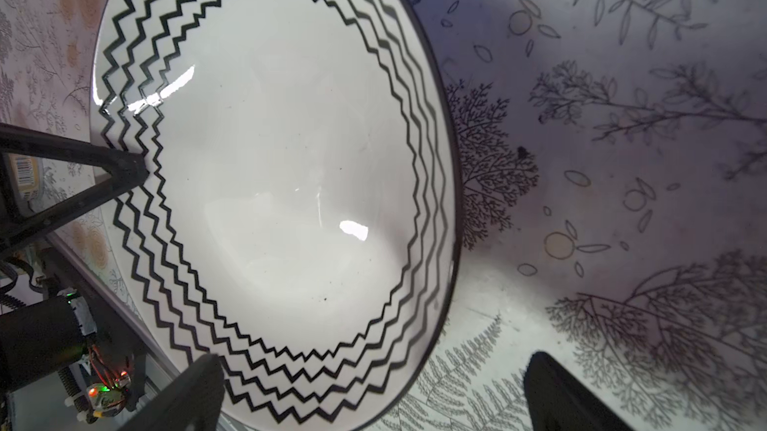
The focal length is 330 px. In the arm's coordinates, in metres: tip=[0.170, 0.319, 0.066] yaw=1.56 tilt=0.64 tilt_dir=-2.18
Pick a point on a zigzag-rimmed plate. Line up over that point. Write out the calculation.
Zigzag-rimmed plate: pixel (283, 234)
Spot straight below the gripper: (411, 330)
Gap right in the image ≈ -0.083 m
Gap up in the image ≈ 0.017 m
Image right, in the arm's axes = (cos(yaw), sin(yaw)) = (cos(1.56), sin(1.56)) = (0.011, 1.000)
Image up, in the arm's axes = (-sin(yaw), cos(yaw)) = (-1.000, 0.011)
Move = gap right × image right + gap up × image up = -0.083 × (0.011, 1.000) + 0.017 × (-1.000, 0.011) = (-0.018, -0.083) m
New position = tip + move = (0.170, 0.319) + (-0.018, -0.083) = (0.152, 0.236) m
Distance to move = √((-0.018)² + (-0.083)²) = 0.085 m
Already lined up (within 0.02 m)? 0.085 ≥ 0.02, so no
